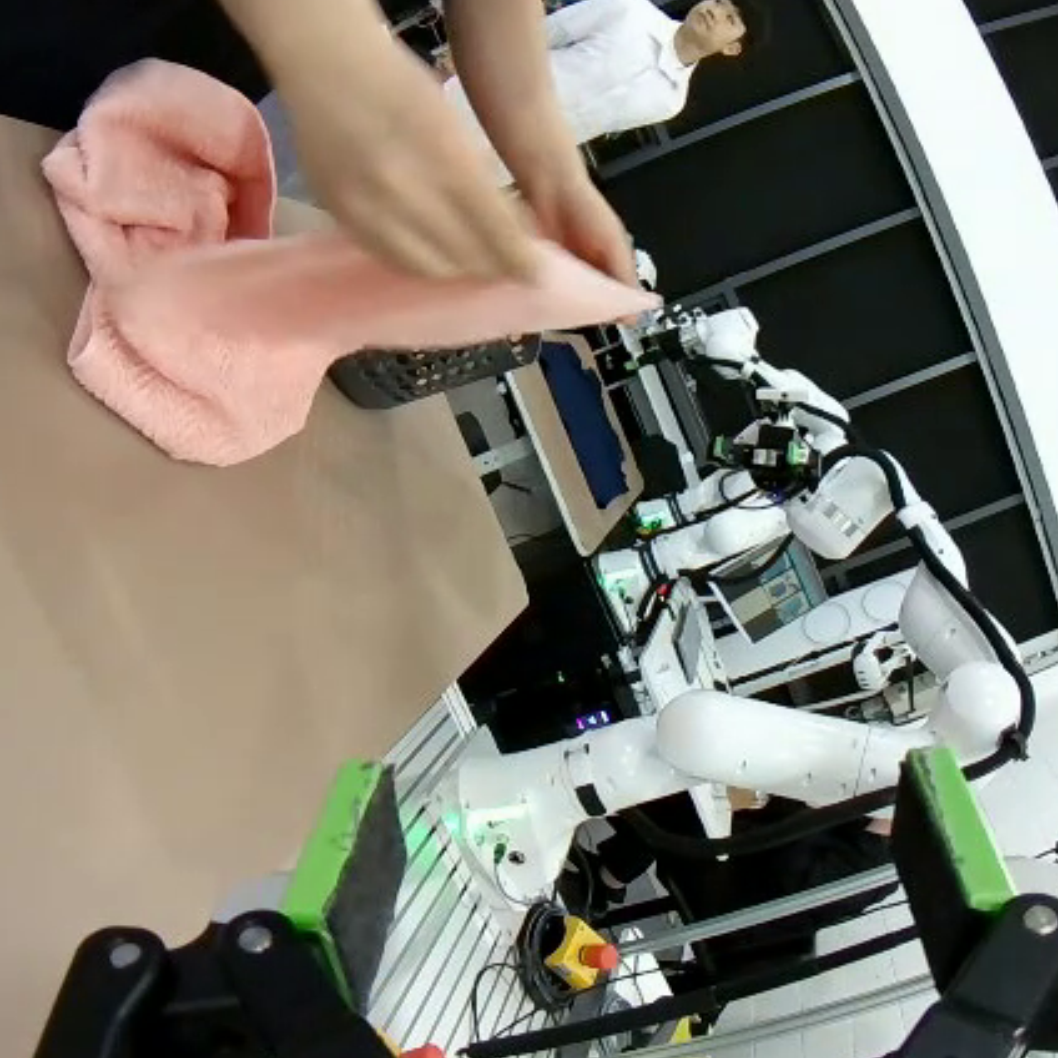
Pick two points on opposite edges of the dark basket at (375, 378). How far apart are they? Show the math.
True size ~ 20.7 cm
Edges: (336, 382), (522, 366)
Size in the image = sqrt((522 - 336)**2 + (382 - 366)**2) = 187 px
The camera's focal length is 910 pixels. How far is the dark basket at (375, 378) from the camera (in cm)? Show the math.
Distance = focal length * true size / size in the image = 910 * 20.7 / 187 = 100.7 cm
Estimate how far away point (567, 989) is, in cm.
115.2
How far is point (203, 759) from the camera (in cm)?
54.0
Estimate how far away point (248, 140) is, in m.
0.678
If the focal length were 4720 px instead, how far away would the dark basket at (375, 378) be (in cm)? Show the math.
Distance = focal length * true size / size in the image = 4720 * 20.7 / 187 = 522.5 cm
